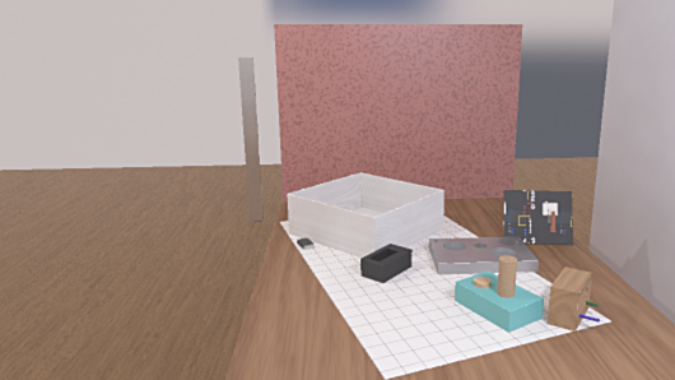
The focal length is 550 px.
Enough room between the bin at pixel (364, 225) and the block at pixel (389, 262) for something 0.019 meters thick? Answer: no
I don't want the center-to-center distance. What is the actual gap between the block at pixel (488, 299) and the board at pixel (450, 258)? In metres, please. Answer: 0.053
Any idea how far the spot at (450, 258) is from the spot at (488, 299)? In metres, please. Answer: 0.158
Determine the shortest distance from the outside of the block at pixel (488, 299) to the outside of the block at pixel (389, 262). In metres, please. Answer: 0.110
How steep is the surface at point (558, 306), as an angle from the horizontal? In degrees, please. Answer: 90
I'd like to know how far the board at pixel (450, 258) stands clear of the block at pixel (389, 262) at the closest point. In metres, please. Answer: 0.036
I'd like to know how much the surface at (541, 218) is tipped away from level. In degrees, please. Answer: 64
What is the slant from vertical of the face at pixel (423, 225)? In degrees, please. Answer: 0
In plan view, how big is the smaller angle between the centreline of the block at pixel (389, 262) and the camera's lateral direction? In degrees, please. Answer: 48
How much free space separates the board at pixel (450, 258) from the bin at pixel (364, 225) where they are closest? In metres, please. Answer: 0.034
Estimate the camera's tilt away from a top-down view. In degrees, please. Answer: 74
